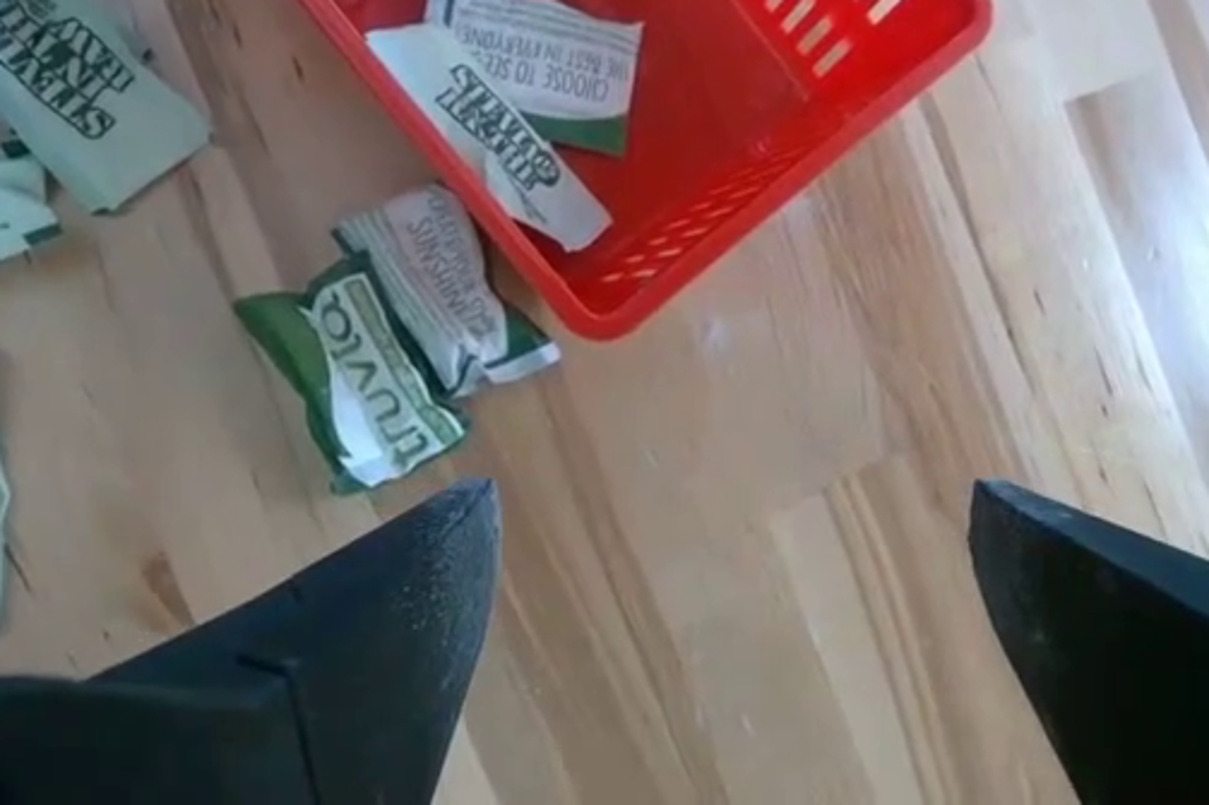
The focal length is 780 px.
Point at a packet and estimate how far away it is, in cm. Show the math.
Location: (539, 188)
Opposite edges: (399, 30), (587, 246)
Size in the image = √((587 − 399)² + (246 − 30)²) = 286 px
Actual size ≈ 6.1 cm
Depth = focal length × actual size ÷ size in the image = 780 × 6.1 ÷ 286 = 16.6 cm
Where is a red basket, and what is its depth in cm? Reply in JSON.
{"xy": [806, 34], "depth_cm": 20.0}
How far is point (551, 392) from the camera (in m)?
0.19
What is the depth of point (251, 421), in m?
0.18
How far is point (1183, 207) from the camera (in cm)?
24.0
